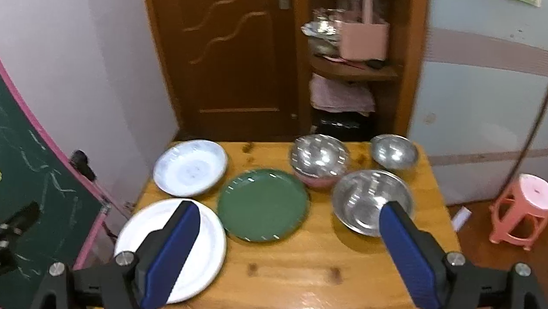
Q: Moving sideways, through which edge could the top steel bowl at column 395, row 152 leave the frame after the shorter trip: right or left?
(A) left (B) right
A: (B) right
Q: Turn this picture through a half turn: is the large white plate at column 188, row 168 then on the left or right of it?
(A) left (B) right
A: (B) right
